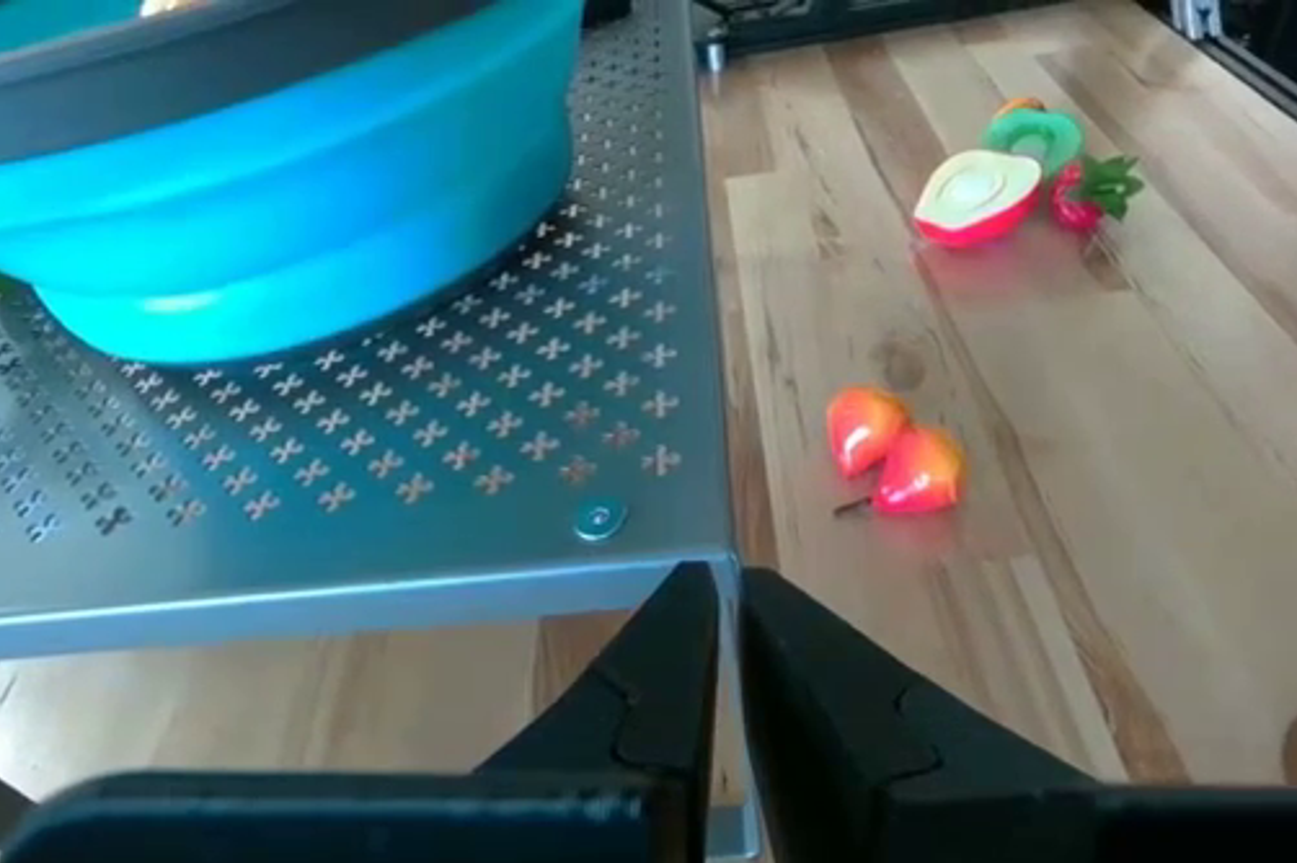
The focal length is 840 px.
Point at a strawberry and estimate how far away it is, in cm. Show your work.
Location: (1096, 184)
Opposite edges: (1052, 193), (1138, 193)
Size in pixels = 1138 − 1052 = 86 px
Physical size ≈ 4.0 cm
Distance = focal length × physical size / size in pixels = 840 × 4.0 / 86 = 39.1 cm
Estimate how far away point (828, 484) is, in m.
0.328
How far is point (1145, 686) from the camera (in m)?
0.250
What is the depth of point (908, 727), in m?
0.065
